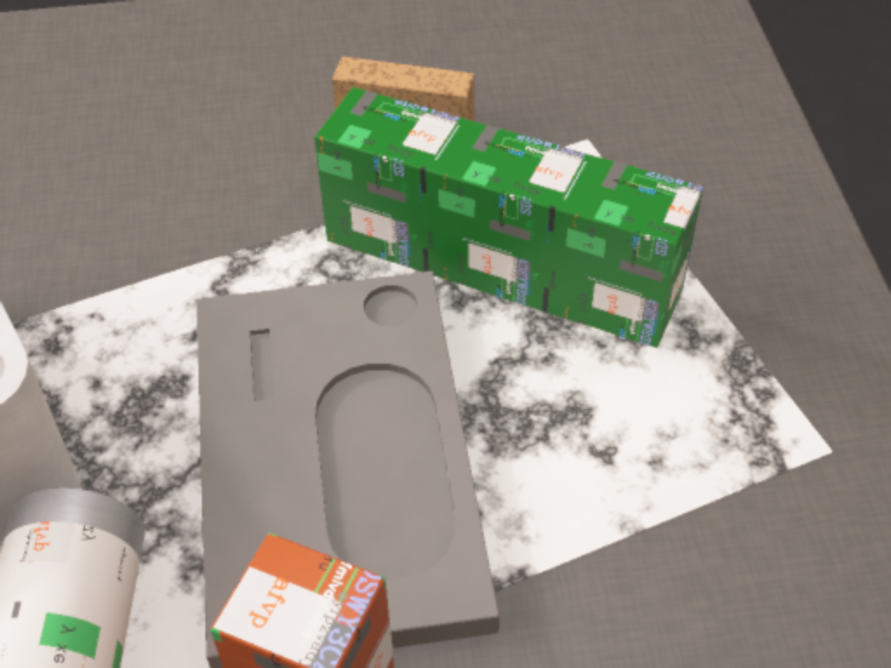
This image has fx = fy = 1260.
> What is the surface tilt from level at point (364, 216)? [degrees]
90
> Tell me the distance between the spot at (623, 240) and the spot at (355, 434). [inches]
6
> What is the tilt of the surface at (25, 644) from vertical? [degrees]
90
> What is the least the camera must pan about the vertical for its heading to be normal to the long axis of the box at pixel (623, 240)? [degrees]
24
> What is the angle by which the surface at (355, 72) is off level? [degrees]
2
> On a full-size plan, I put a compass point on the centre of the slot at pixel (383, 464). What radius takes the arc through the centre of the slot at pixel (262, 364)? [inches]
3
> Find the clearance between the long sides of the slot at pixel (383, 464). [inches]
2
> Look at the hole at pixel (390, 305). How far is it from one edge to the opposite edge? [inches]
1
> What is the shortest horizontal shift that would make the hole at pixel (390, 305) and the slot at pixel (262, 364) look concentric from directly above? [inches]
3
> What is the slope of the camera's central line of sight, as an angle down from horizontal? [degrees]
50
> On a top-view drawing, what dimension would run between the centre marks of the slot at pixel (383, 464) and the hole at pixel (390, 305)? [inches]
4
